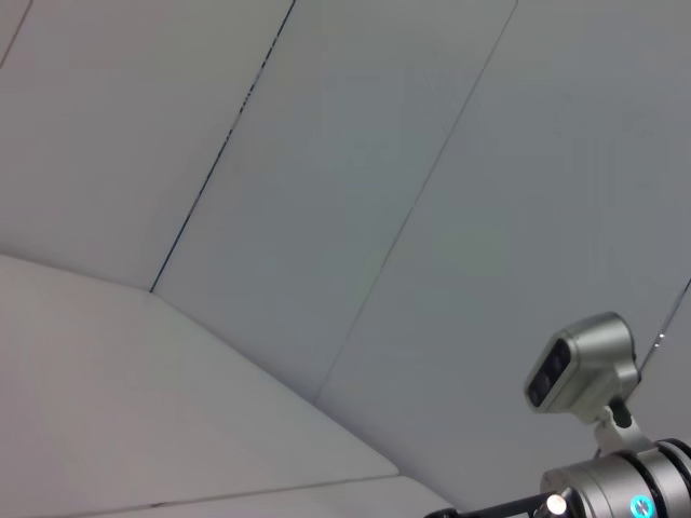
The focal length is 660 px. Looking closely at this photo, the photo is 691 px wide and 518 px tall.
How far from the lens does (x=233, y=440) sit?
685 mm

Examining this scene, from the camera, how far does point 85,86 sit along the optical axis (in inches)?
36.90

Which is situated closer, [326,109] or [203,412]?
[203,412]

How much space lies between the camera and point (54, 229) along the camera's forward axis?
38.58 inches

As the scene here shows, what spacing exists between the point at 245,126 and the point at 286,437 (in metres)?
0.585

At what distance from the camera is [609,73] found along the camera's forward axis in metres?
0.865

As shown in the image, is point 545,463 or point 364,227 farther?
point 364,227

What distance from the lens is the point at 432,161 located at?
3.157ft

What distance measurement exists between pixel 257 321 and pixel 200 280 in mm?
143

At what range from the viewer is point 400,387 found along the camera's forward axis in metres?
0.919

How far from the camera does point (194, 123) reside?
3.600 ft

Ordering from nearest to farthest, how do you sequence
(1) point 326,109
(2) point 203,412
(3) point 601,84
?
(2) point 203,412 → (3) point 601,84 → (1) point 326,109

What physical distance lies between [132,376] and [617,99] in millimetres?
684

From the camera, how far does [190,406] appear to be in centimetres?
71.9

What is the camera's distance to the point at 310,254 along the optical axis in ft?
3.386

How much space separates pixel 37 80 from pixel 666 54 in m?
0.814

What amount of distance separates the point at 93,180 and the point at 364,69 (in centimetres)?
45.3

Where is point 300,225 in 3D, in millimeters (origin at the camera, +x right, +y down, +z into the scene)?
(-60, -61, 1051)

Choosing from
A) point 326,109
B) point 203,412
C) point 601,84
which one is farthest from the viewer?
point 326,109

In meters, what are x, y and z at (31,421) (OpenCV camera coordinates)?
(-0.238, 0.124, 0.518)

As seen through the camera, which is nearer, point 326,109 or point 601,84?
point 601,84

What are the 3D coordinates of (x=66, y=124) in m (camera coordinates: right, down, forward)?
(-0.382, -0.195, 0.935)

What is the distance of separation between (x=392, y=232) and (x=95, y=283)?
1.528 ft
